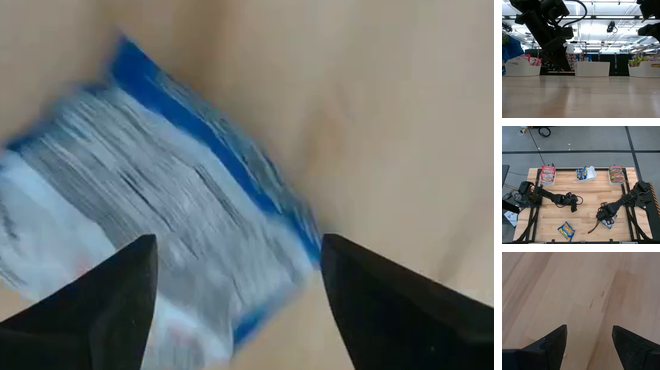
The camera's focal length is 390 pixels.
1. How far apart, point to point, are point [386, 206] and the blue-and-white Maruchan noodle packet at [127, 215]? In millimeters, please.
110 millimeters
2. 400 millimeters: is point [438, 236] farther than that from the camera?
nope
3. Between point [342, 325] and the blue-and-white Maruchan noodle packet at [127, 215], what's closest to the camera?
point [342, 325]
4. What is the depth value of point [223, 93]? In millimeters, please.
148 millimeters
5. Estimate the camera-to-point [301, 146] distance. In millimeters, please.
159 millimeters
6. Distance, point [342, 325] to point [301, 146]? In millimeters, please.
81 millimeters
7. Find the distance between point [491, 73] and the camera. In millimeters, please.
156 millimeters
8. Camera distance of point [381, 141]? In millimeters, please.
162 millimeters
